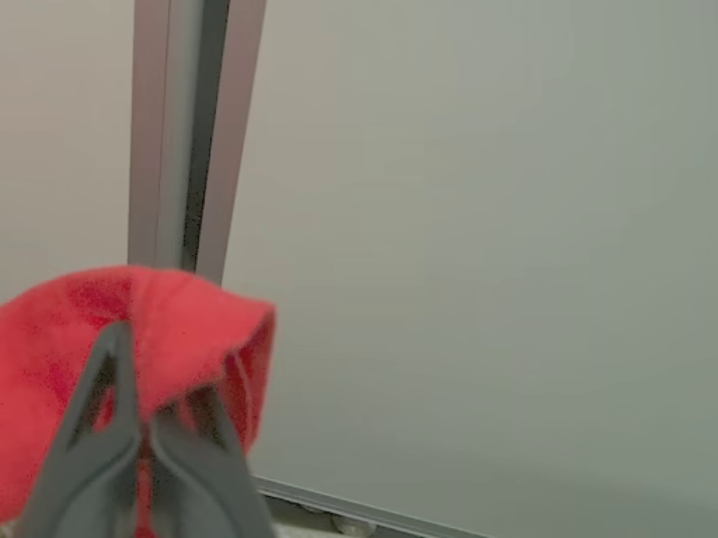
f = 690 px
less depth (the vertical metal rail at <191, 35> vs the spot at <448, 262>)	vertical metal rail at <191, 35>
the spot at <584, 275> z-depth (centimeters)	46.4
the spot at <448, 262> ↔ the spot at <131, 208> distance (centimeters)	19.9
